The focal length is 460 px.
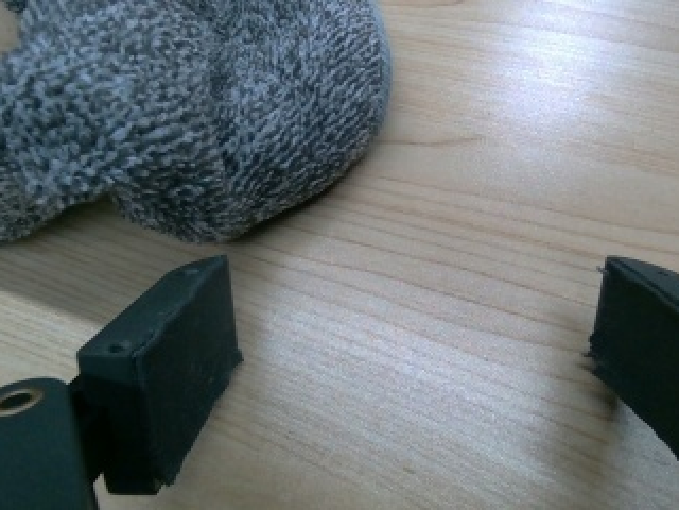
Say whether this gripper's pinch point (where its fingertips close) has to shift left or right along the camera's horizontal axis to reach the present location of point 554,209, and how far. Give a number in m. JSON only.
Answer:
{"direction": "right", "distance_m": 0.039}

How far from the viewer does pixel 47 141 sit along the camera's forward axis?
0.081m

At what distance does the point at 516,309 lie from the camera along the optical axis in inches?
4.16

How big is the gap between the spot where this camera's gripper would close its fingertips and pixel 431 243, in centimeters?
1.2

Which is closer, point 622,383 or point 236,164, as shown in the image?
point 622,383

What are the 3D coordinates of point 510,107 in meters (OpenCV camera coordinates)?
(0.052, -0.045, 0.136)

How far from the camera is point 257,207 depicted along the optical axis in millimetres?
110

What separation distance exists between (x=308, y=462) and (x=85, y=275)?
0.073 meters

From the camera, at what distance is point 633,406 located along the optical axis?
0.241 feet

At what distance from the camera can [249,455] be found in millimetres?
96

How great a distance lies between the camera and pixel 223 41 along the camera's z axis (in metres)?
0.132

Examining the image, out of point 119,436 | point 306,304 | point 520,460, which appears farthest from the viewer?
point 306,304

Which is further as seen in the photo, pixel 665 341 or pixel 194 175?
pixel 194 175

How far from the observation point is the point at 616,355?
0.255ft

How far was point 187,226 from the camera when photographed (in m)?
0.099

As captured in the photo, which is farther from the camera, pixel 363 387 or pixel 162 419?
pixel 363 387

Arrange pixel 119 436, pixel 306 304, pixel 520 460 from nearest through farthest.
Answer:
pixel 119 436 < pixel 520 460 < pixel 306 304

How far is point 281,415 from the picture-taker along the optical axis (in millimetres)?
99

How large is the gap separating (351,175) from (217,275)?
5.5 centimetres

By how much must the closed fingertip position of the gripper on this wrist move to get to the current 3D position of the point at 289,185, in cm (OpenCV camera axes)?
(-3.0, -2.3, 0.1)

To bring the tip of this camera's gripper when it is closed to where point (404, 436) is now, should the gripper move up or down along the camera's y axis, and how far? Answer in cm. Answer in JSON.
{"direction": "down", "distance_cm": 3.1}

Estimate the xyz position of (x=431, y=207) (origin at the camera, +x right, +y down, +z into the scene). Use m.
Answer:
(0.025, -0.013, 0.121)

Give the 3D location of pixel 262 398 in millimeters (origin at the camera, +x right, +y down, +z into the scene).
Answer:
(-16, 31, 101)

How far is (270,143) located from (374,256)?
0.120 feet

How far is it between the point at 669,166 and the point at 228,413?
0.131m
